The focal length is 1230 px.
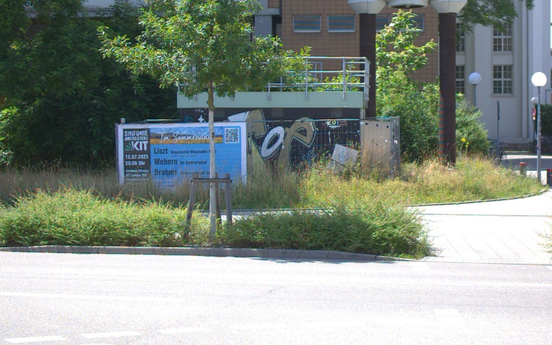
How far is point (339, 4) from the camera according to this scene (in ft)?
191

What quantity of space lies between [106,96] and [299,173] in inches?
508

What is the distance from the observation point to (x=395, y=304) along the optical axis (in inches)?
544

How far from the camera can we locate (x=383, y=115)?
1465 inches

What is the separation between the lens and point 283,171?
29.9 meters

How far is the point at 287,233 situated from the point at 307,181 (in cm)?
908

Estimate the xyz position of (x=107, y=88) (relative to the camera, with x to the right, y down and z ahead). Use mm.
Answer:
(-5402, -2682, 39658)

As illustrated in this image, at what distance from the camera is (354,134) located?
102 feet

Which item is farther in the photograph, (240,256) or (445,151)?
(445,151)

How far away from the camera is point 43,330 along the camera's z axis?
11.5m

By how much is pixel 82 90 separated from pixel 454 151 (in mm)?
11352

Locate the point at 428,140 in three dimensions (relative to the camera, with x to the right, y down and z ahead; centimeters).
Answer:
(500, -105, 4032)

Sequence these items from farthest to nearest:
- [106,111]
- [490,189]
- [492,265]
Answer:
[106,111] > [490,189] > [492,265]

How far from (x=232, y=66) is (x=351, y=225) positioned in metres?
3.22

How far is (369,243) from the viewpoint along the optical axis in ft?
64.6

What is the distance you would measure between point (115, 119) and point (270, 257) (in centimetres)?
1967

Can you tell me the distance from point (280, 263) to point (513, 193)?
12.9 m

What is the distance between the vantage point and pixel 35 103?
3909 cm

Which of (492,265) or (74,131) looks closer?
(492,265)

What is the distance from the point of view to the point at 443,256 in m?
19.8

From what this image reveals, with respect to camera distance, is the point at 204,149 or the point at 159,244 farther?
the point at 204,149

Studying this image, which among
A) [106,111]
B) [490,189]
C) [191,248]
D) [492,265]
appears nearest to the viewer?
[492,265]

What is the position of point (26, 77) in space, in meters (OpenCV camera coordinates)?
(-6.57, -2.48, 32.47)
